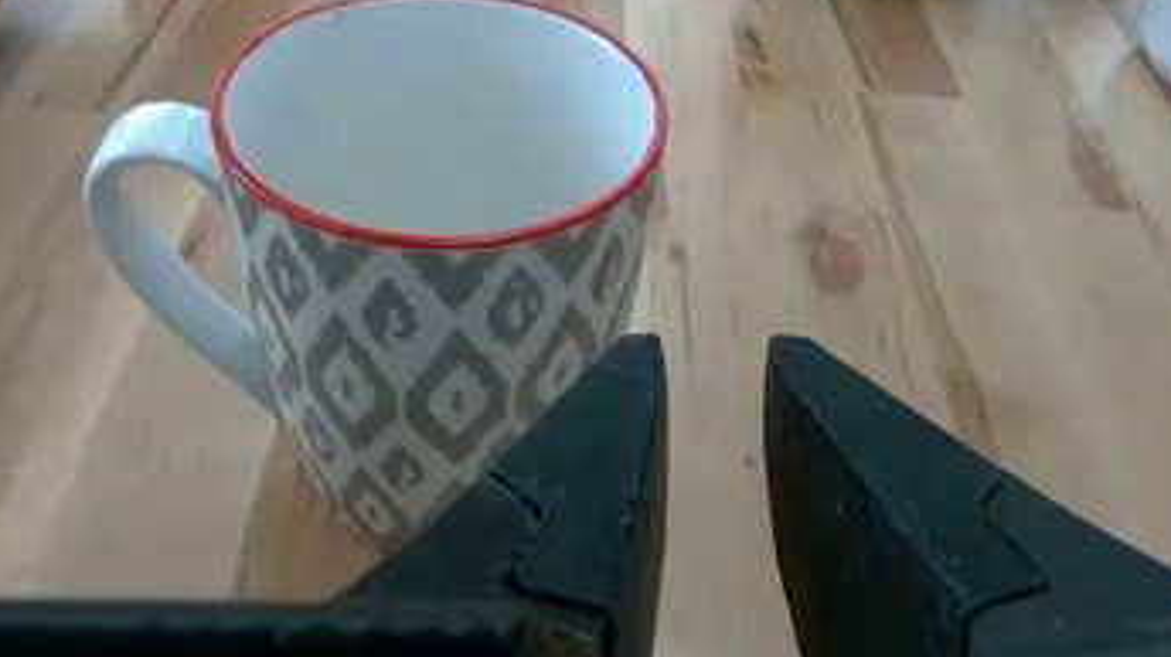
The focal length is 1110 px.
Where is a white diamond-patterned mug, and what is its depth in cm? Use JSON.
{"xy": [427, 137], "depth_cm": 24.2}
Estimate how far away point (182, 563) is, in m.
0.24
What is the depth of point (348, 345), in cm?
19.3
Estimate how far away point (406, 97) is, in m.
0.24
